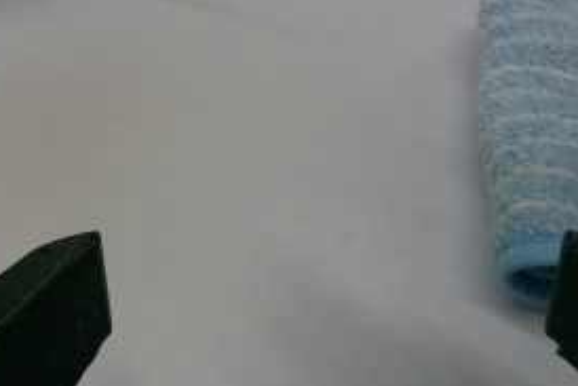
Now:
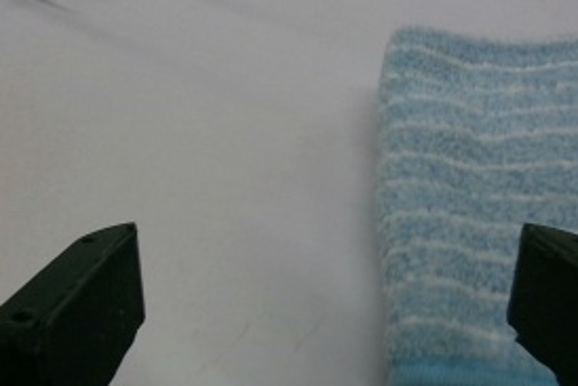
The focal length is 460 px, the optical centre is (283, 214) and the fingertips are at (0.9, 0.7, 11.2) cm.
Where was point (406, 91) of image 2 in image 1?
[508, 12]
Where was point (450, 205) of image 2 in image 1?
[559, 110]
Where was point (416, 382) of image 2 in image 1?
[529, 260]
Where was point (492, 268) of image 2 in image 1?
out of view
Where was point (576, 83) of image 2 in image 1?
out of view
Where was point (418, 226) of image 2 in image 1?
[525, 127]
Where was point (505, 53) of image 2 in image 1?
out of view
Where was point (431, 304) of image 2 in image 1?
[542, 190]
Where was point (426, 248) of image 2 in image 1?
[535, 143]
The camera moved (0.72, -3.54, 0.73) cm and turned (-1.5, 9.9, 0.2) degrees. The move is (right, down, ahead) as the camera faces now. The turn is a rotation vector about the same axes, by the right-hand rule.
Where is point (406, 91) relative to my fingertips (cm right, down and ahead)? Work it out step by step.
In image 1: (508, 12)
Lens distortion: small
Without the rotation = (508, 12) rotated by (1.5, -9.9, -0.2) degrees = (418, 11)
Shift in y = 11 - 91 = -80 px
Pixels from centre = 11 - 214 = -203 px
Depth = (focal length * move down - pixels from centre * move ahead) / shift = (460 * (-3.54) - (-203) * 0.73) / (-80) = (-1628.4 - (-148.19)) / (-80) = -1480.21 / (-80) = 18.5 cm
Right of the camera = (x - centre x) * depth / focal length = (406 - 283) * 18.5 / 460 = 4.9 cm
Down from the camera = (y - centre y) * depth / focal length = (91 - 214) * 18.5 / 460 = -4.9 cm
Offset = (right, down, depth) - fingertips = (4.9, -4.9, 18.5) - (0.9, 0.7, 11.2) = (4.0, -5.6, 7.3) cm
Would the fingertips close on that exact spot? no
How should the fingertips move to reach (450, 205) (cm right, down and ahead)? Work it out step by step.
In image 1: (559, 110)
Lens distortion: small
Without the rotation = (559, 110) rotated by (1.5, -9.9, -0.2) degrees = (461, 106)
Shift in y = 106 - 205 = -99 px
Pixels from centre = 106 - 214 = -108 px
Depth = (focal length * move down - pixels from centre * move ahead) / shift = (460 * (-3.54) - (-108) * 0.73) / (-99) = (-1628.4 - (-78.84)) / (-99) = -1549.56 / (-99) = 15.7 cm
Right of the camera = (x - centre x) * depth / focal length = (450 - 283) * 15.7 / 460 = 5.7 cm
Down from the camera = (y - centre y) * depth / focal length = (205 - 214) * 15.7 / 460 = -0.3 cm
Offset = (right, down, depth) - fingertips = (5.7, -0.3, 15.7) - (0.9, 0.7, 11.2) = (4.8, -1.0, 4.5) cm
Would the fingertips close on that exact spot? no
